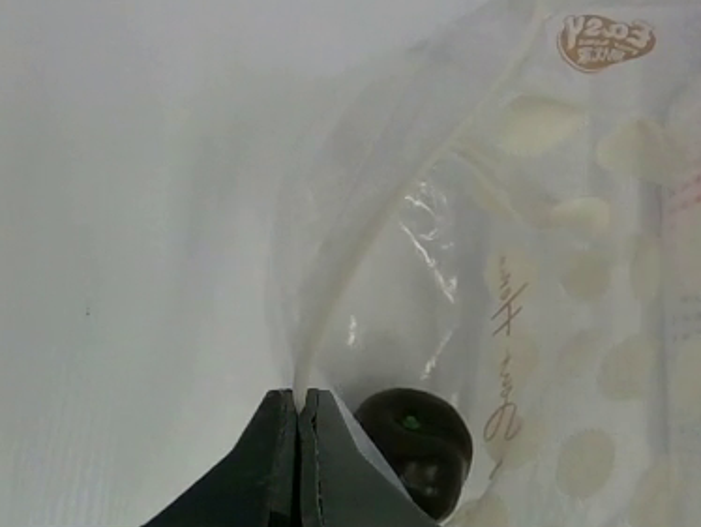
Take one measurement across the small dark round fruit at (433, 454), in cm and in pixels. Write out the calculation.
Physical span: about 5.3 cm
Opposite edges: (389, 390), (460, 492)
Span in pixels = sqrt((460 - 389)^2 + (492 - 390)^2) = 124 px
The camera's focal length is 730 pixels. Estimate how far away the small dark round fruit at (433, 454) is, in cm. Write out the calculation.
Depth = focal length * physical span / span in pixels = 730 * 5.3 / 124 = 31.2 cm
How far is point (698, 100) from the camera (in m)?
0.395
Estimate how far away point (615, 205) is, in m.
0.399
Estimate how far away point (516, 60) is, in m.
0.413
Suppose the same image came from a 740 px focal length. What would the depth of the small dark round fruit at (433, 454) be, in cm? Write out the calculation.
Depth = focal length * physical span / span in pixels = 740 * 5.3 / 124 = 31.6 cm
